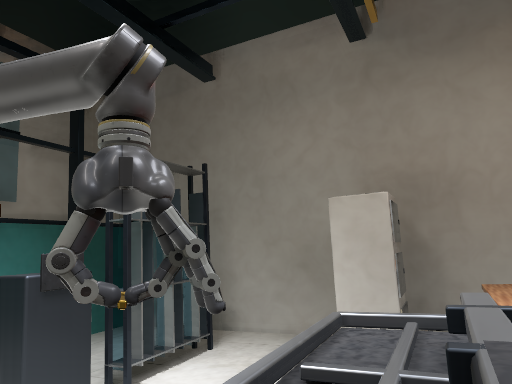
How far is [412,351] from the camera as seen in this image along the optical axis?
137.2 centimetres

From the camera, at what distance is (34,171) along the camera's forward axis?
625.8 cm

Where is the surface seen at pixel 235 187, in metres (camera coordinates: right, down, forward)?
(-0.355, -0.078, 6.669)

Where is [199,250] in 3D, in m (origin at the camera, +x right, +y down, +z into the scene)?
(-0.063, 0.065, 0.426)

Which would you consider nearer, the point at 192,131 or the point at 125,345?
the point at 125,345

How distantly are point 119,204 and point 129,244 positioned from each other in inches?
152.70

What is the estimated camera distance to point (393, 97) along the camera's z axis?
5661 millimetres

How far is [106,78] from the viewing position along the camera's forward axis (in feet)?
1.423

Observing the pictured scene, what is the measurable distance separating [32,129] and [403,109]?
5.849m

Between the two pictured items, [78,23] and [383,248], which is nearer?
[383,248]

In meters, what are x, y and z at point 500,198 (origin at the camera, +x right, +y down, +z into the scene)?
(3.134, 0.083, 4.932)

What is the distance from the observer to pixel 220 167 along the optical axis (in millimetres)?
6849

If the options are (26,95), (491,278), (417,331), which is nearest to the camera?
(26,95)

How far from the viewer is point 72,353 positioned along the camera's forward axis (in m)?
3.576

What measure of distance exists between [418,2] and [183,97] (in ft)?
14.017

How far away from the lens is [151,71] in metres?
0.447

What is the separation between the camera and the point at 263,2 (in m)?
5.735

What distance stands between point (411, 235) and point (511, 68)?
2.536m

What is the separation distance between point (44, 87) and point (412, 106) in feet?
18.886

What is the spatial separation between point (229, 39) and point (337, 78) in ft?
6.710

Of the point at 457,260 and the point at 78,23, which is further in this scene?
the point at 78,23

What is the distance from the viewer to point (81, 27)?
612.8cm

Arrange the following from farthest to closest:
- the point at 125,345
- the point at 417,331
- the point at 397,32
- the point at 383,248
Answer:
the point at 397,32 > the point at 383,248 > the point at 125,345 > the point at 417,331
